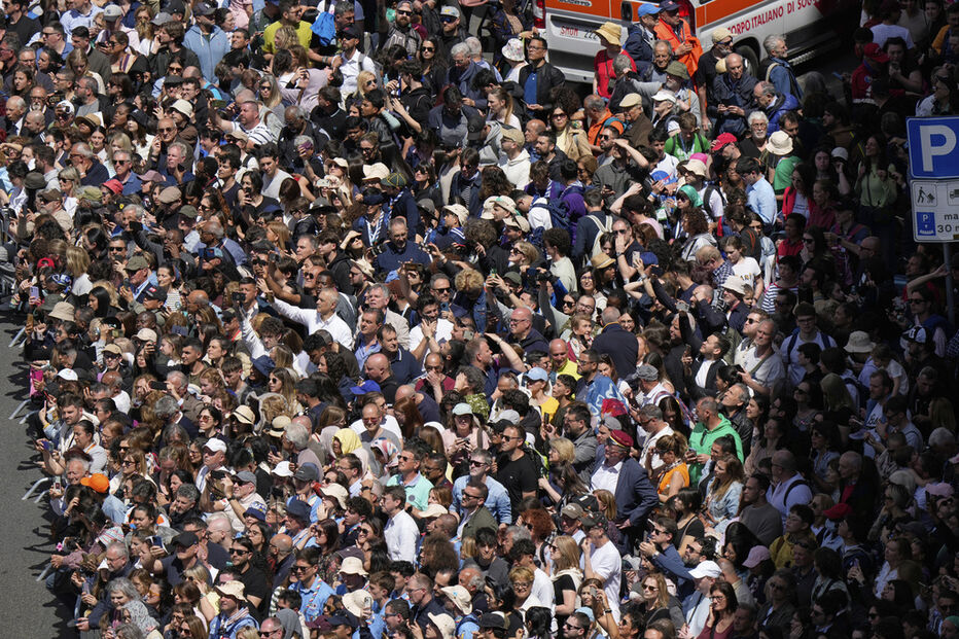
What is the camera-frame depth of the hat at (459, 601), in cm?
8805.6
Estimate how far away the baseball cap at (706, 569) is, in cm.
9307.0
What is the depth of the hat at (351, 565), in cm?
8927.9
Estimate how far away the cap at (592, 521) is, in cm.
9438.5
